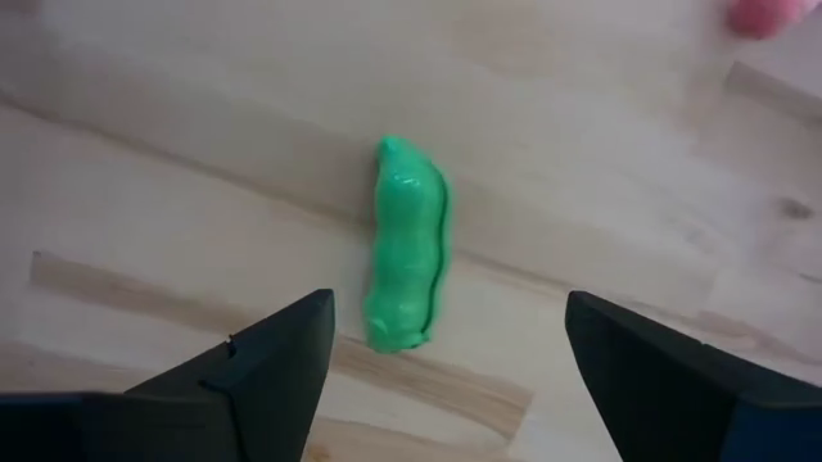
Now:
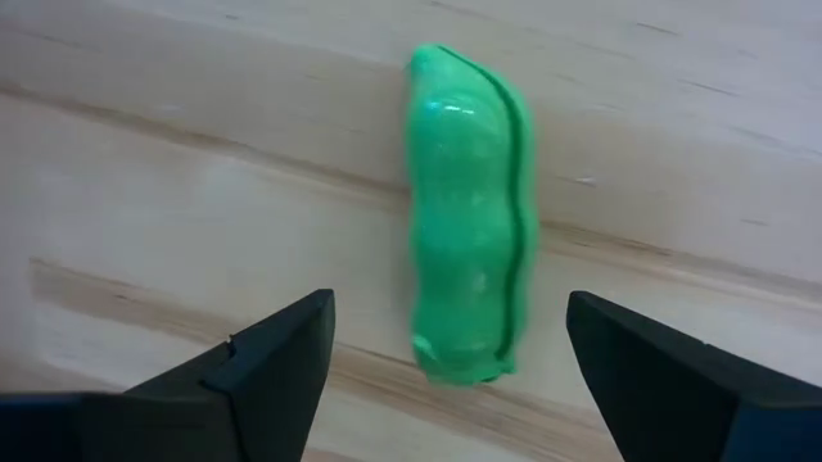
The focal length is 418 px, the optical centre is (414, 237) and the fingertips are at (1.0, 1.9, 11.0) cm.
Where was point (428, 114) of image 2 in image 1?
[394, 185]
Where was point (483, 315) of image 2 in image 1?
[416, 306]
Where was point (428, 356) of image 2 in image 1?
[383, 331]
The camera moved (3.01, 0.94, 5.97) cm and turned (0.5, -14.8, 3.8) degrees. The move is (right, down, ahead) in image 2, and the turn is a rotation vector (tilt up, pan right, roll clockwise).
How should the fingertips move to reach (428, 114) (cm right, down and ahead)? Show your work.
In image 1: (394, 185)
Lens distortion: small
Corrected for the turn = (394, 185) rotated by (-0.5, 14.8, -3.8) degrees = (500, 186)
Disparity in x = 500 - 428 = 72 px
Pixels from centre = 500 - 414 = 86 px
Depth = (focal length × move right - pixels from centre × move ahead) / disparity = (418 × 3.01 - 86 × 5.97) / 72 = (1258.18 - 513.42) / 72 = 744.76 / 72 = 10.3 cm
Right of the camera = (x - centre x) × depth / focal length = (428 - 414) × 10.3 / 418 = 0.3 cm
Down from the camera = (y - centre y) × depth / focal length = (114 - 237) × 10.3 / 418 = -3.0 cm
Offset = (right, down, depth) - fingertips = (0.3, -3.0, 10.3) - (1.0, 1.9, 11.0) = (-0.7, -4.9, -0.7) cm
Is that point where the fingertips would close? no
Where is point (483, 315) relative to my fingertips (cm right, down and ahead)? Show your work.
In image 1: (416, 306)
Lens distortion: small
Corrected for the turn = (416, 306) rotated by (-0.5, 14.8, -3.8) degrees = (532, 308)
Disparity in x = 532 - 483 = 49 px
Pixels from centre = 532 - 414 = 118 px
Depth = (focal length × move right - pixels from centre × move ahead) / disparity = (418 × 3.01 - 118 × 5.97) / 49 = (1258.18 - 704.46) / 49 = 553.72 / 49 = 11.3 cm
Right of the camera = (x - centre x) × depth / focal length = (483 - 414) × 11.3 / 418 = 1.9 cm
Down from the camera = (y - centre y) × depth / focal length = (315 - 237) × 11.3 / 418 = 2.1 cm
Offset = (right, down, depth) - fingertips = (1.9, 2.1, 11.3) - (1.0, 1.9, 11.0) = (0.9, 0.2, 0.3) cm
Is that point where the fingertips would close? yes
